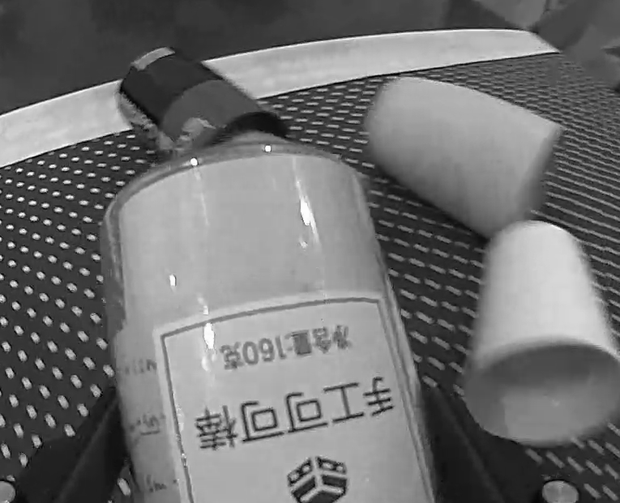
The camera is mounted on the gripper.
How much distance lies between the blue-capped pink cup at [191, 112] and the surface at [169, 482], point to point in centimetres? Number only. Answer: 21.6
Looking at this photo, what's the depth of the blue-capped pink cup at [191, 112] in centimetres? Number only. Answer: 25.8
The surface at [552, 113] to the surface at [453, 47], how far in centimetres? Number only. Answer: 12.9
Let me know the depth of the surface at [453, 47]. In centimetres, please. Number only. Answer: 47.0
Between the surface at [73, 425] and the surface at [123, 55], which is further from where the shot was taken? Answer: surface at [123, 55]
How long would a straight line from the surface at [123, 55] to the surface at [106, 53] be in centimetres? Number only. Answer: 2.1
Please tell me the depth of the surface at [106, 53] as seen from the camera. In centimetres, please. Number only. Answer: 42.7
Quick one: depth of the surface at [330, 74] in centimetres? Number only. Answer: 40.8
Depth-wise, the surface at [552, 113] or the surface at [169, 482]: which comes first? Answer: surface at [169, 482]
